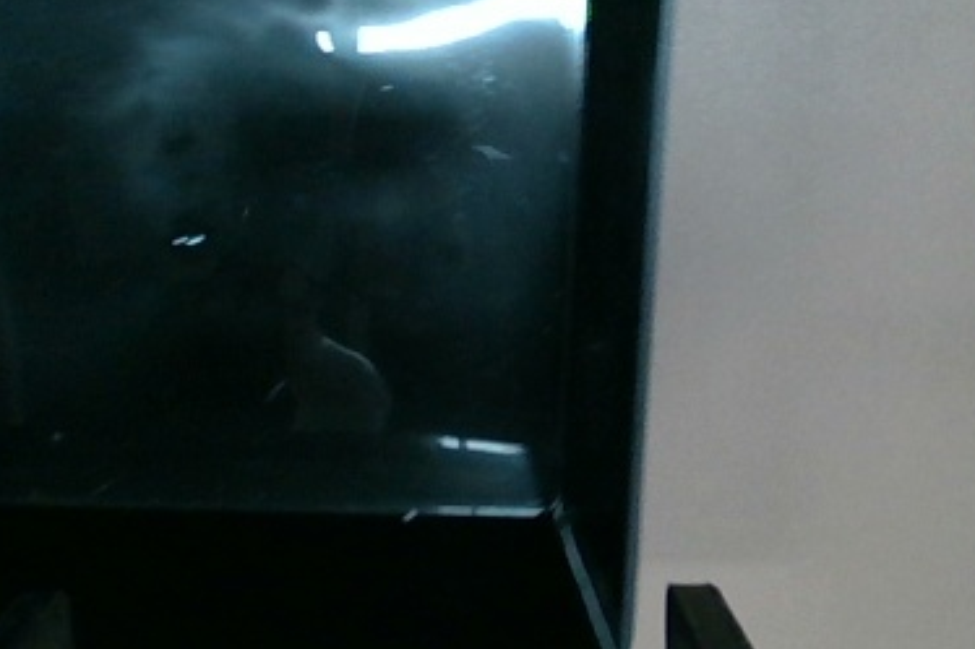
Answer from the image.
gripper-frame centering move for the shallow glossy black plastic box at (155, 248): left by 9.7 centimetres; up by 2.9 centimetres
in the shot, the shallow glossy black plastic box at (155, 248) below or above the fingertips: above
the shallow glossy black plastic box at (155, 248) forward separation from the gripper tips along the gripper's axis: 23.5 centimetres
